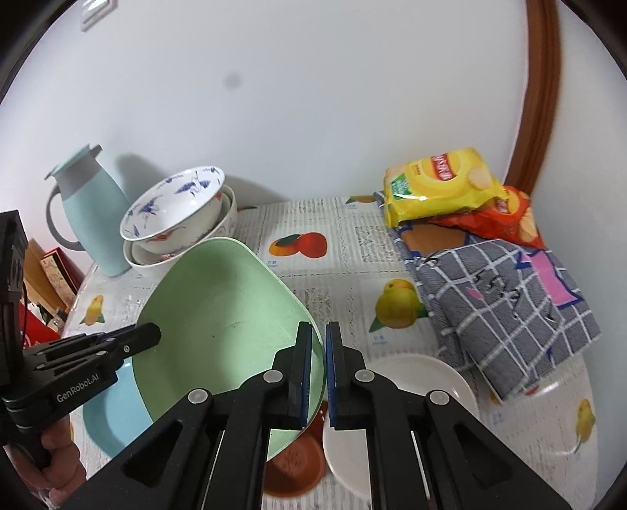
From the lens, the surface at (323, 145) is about 364 mm away.
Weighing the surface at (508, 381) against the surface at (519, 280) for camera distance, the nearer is the surface at (508, 381).
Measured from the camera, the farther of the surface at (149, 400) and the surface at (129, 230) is the surface at (129, 230).
